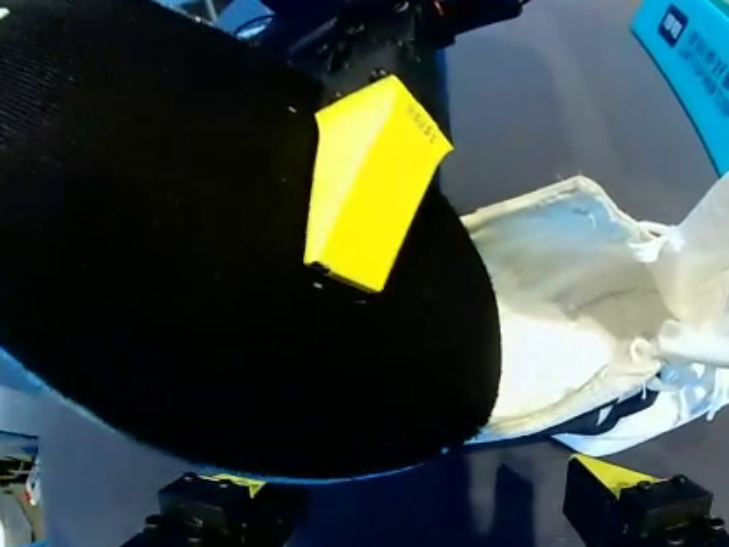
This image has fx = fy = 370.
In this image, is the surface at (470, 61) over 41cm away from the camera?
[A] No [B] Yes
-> [A] No
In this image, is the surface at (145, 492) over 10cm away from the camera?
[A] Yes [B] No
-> [A] Yes
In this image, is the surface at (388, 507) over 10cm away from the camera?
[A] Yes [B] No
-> [A] Yes
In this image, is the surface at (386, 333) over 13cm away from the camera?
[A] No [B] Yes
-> [A] No
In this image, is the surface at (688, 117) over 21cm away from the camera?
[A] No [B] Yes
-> [B] Yes
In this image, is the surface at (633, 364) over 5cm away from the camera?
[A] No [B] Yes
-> [B] Yes
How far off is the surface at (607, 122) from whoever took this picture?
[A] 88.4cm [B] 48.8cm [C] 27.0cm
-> [C] 27.0cm
